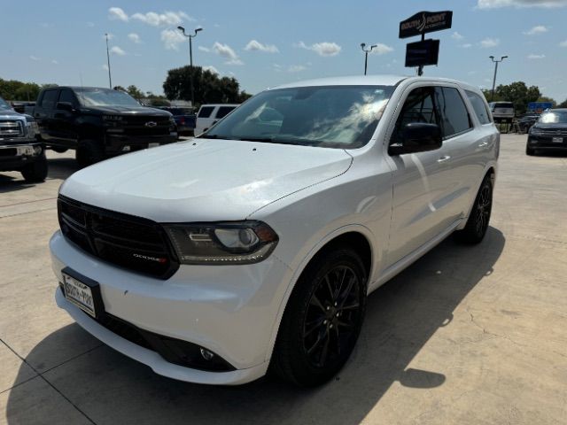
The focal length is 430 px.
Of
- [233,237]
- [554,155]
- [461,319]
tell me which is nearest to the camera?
[233,237]

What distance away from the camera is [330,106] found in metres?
3.14

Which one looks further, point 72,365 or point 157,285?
point 72,365

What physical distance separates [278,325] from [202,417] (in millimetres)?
684

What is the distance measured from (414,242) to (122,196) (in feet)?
6.85

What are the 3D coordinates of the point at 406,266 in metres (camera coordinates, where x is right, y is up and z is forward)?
(0.91, -0.40, 3.21)

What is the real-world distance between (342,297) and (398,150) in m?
1.02

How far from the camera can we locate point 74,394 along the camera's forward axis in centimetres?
236

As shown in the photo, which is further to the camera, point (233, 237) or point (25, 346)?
point (25, 346)

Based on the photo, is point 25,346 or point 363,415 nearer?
point 363,415

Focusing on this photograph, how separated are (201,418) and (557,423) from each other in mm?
1789

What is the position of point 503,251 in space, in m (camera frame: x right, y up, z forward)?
(2.40, -0.42, 4.72)

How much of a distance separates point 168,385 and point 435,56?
111 feet

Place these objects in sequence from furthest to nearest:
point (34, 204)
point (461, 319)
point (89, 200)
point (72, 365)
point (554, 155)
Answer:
point (554, 155)
point (34, 204)
point (461, 319)
point (72, 365)
point (89, 200)

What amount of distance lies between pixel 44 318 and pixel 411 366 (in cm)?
258

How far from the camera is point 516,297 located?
3.57 metres

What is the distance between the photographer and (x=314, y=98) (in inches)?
131

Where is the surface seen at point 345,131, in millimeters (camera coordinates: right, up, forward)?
(405, 533, 2852)

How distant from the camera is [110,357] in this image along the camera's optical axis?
8.86 ft

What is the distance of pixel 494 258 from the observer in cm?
449

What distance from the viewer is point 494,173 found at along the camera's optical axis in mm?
4969

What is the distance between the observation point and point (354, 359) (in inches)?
107

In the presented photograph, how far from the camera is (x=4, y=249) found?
454 cm
